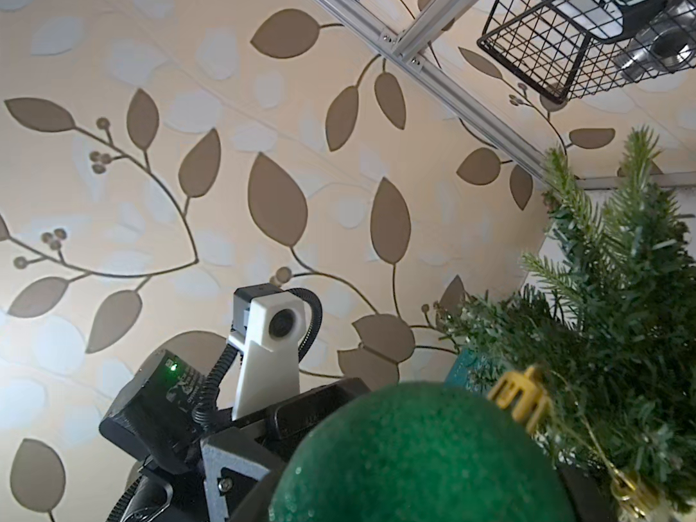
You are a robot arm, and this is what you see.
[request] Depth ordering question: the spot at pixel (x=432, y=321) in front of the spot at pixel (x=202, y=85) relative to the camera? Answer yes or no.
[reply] No
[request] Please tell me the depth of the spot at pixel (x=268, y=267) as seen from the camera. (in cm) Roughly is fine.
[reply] 80
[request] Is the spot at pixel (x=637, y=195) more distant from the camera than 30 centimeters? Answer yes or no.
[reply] No
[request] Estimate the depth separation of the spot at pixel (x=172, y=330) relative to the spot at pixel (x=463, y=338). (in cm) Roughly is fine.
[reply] 58
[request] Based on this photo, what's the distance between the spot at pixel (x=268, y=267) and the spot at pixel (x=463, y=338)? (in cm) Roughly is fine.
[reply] 63
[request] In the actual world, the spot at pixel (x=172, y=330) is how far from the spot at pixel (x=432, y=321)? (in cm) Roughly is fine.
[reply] 48
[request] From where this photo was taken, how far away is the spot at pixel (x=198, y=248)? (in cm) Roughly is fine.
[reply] 78
